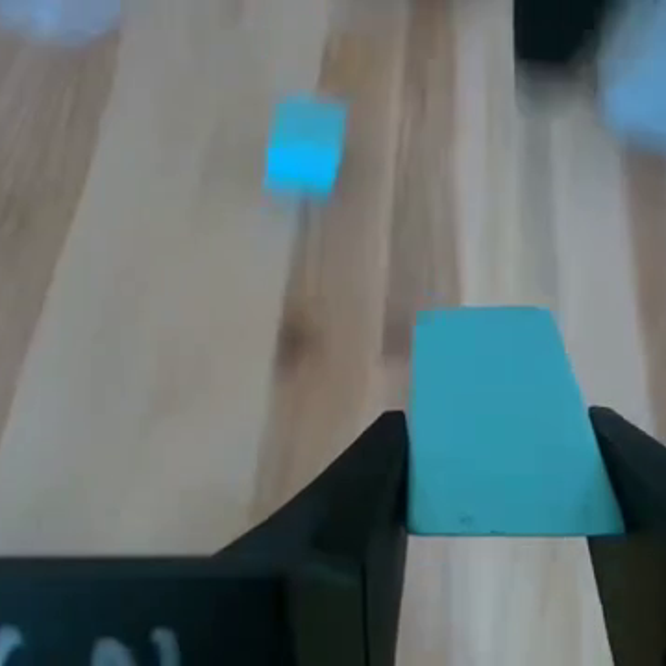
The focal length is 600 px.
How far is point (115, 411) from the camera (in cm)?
21.8
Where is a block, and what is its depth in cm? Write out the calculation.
Position in the image: (509, 478)
Edge pixels: (409, 421), (589, 421)
Span in pixels = 589 − 409 = 180 px
Actual span ≈ 2.9 cm
Distance = focal length × actual span / span in pixels = 600 × 2.9 / 180 = 9.7 cm
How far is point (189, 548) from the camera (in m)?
0.208
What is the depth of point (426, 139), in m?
0.307
